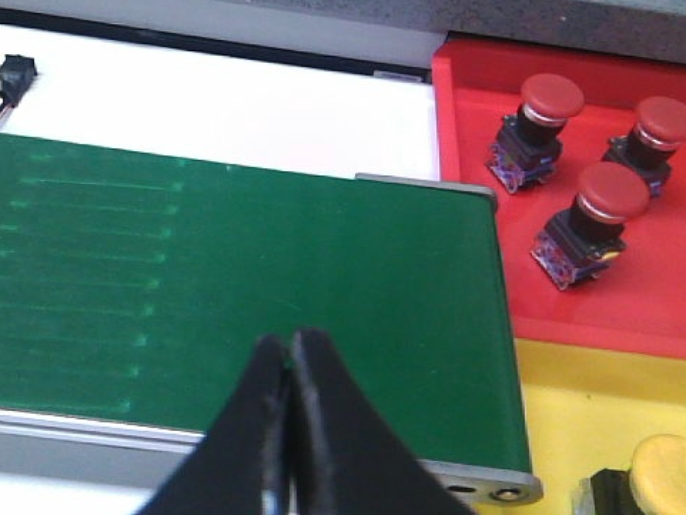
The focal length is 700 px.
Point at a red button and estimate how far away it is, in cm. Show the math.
Location: (613, 191)
Edges: (579, 193), (649, 193)
Size in the image = 649 − 579 = 70 px
Actual size ≈ 3.6 cm
Distance = focal length × actual size / size in the image = 700 × 3.6 / 70 = 36.0 cm
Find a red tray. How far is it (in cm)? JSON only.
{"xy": [671, 298], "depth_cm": 42.9}
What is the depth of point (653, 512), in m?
0.28
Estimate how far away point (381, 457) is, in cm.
7.7
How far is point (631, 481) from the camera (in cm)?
28.5
